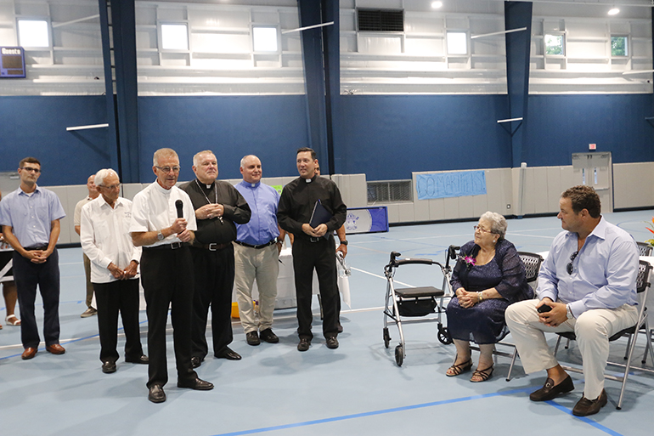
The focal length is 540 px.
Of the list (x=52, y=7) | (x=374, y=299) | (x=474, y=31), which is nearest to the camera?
(x=374, y=299)

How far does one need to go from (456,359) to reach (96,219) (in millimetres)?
3162

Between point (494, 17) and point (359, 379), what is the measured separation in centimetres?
1817

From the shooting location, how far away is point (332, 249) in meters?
5.21

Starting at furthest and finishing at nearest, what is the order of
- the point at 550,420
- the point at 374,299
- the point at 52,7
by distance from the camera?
the point at 52,7, the point at 374,299, the point at 550,420

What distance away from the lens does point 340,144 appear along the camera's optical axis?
17875 mm

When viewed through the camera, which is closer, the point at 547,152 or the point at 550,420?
the point at 550,420

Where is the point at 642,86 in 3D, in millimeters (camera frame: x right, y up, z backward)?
(12102, 5049, -20797)

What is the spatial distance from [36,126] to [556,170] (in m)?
17.4

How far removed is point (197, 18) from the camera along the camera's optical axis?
1677 centimetres

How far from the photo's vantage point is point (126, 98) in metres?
15.9

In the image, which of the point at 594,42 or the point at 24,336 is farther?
the point at 594,42

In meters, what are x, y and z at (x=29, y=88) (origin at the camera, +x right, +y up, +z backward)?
(-8.65, 3.75, -15.75)

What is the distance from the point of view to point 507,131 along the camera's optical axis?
64.6 feet

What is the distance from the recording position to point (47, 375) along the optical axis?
4.48 metres

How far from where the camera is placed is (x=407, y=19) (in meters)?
18.5

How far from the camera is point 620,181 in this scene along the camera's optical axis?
2061 centimetres

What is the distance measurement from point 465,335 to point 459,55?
1686 cm

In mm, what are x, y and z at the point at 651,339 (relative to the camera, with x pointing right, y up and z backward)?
(2588, -968, -4320)

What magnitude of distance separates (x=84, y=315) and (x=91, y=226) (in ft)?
8.53

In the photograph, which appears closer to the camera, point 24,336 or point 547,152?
point 24,336

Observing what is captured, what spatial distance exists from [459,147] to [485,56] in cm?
338

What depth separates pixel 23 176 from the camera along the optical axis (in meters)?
5.06
